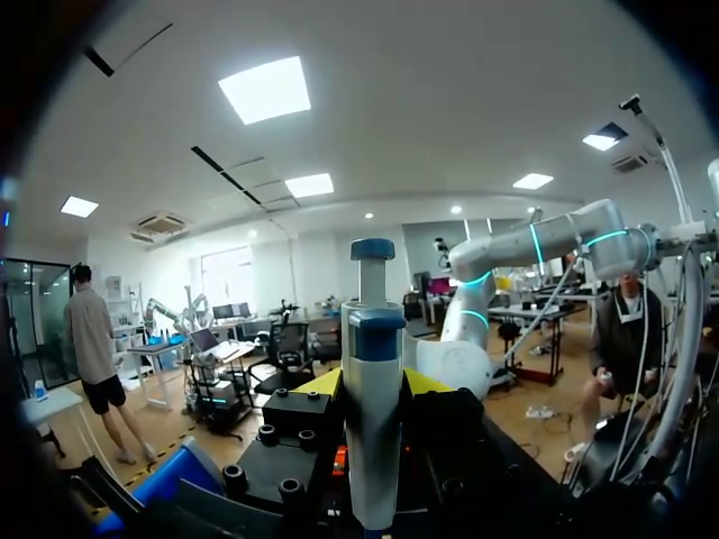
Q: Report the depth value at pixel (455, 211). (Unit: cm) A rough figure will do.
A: 480cm, roughly.
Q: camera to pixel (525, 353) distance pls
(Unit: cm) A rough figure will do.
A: I'd estimate 273cm.
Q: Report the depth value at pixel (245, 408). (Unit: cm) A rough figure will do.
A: The depth is 206cm.
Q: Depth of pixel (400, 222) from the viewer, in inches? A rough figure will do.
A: The camera is 210in from pixel (400, 222).
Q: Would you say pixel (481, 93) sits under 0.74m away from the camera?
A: No
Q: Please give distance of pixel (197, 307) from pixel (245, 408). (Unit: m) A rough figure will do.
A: My estimate is 1.56m.
